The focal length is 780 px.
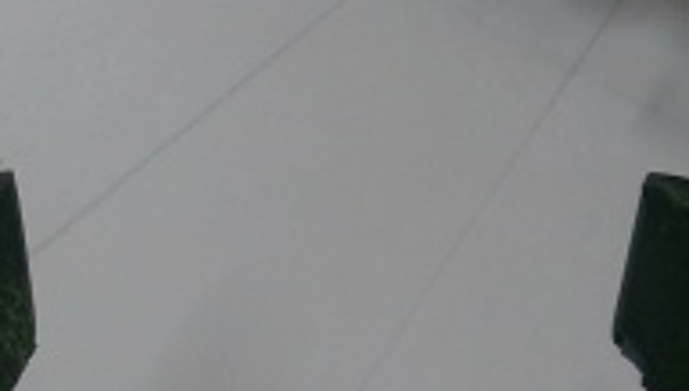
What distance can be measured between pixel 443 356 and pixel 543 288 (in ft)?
0.155

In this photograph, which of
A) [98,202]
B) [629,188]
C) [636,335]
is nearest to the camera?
[636,335]

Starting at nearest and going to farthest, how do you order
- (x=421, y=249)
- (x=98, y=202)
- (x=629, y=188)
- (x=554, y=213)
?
(x=98, y=202)
(x=421, y=249)
(x=554, y=213)
(x=629, y=188)

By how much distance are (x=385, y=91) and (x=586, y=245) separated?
0.089 m

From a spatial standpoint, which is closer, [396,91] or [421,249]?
[421,249]

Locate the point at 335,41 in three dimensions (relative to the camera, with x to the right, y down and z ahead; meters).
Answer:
(-0.004, -0.058, 0.305)

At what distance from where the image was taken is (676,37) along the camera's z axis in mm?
380

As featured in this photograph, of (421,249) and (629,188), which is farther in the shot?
(629,188)

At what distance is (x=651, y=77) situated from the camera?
34.9 centimetres

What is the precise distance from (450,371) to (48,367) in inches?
4.12

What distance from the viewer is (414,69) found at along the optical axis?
12.02 inches

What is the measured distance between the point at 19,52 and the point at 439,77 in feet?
0.498

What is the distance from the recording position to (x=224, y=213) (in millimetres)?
228

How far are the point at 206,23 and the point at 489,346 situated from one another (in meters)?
0.156

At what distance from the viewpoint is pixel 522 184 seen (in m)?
0.275

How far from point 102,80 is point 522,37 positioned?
0.179 m

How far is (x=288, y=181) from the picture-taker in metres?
0.245

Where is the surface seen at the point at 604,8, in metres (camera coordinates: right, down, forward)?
(0.118, -0.084, 0.381)

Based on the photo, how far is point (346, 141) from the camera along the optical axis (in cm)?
26.6

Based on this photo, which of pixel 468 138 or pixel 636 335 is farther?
pixel 468 138

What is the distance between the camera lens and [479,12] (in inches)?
13.70

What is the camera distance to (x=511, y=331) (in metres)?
0.226

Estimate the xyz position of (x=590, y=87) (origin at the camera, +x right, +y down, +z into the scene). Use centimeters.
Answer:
(9.8, -4.2, 33.0)
